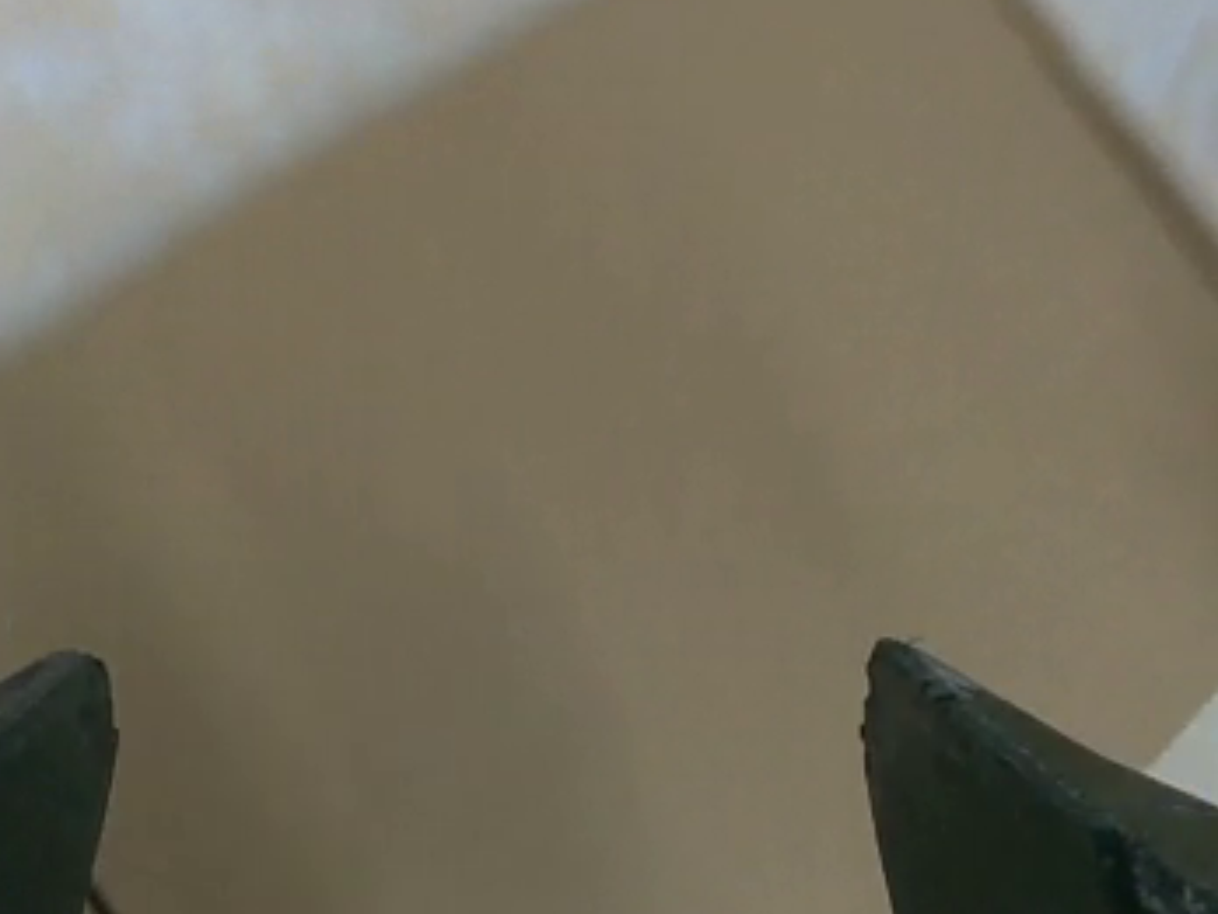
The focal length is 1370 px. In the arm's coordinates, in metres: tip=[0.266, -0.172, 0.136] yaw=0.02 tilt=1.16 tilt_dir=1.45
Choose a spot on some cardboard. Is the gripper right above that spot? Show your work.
Cardboard: pixel (491, 502)
Going straight down, the gripper lands at: (352, 743)
Error right in the image ~ 0.023 m
Error up in the image ~ 0.041 m
Image right, in the arm's axes = (cos(yaw), sin(yaw)) = (cos(0.02), sin(0.02)) = (1.000, 0.020)
Image up, in the arm's axes = (-sin(yaw), cos(yaw)) = (-0.020, 1.000)
Move = error right * image right + error up * image up = 0.023 * (1.000, 0.020) + 0.041 * (-0.020, 1.000) = (0.022, 0.041) m
New position = tip + move = (0.266, -0.172) + (0.022, 0.041) = (0.288, -0.131) m
Length of the move = sqrt(0.022**2 + 0.041**2) = 0.047 m
Lined up (within 0.02 m)? 0.047 >= 0.02, so no
